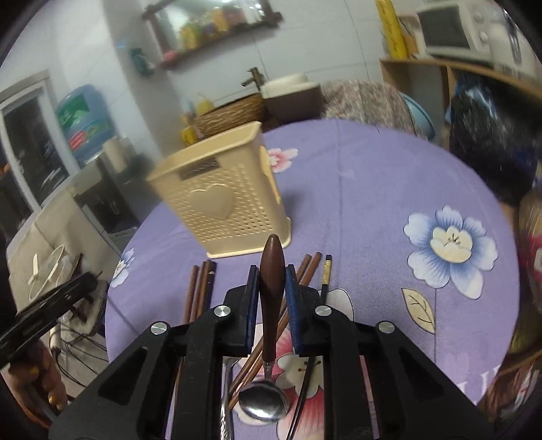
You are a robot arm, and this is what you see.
How far from the camera would you say point <382, 94> is?
1: 629mm
2: 1040mm
1
What depth would a depth sensor at the camera report for point <143, 179>?
1: 397mm
2: 972mm
3: 621mm
2
Depth check: which is nearer the camera, point <437, 207> or point <138, 74>?
1: point <437, 207>
2: point <138, 74>
1
Is point <265, 190> less than 100mm out from the lens?
1: No
2: Yes
1
Check whether the distance from the camera to point <156, 257> exceeds 170mm.
1: Yes
2: No
1
In this photo, does point <350, 246> lie less than 500mm from the point the shot was taken from?
1: No
2: Yes
2
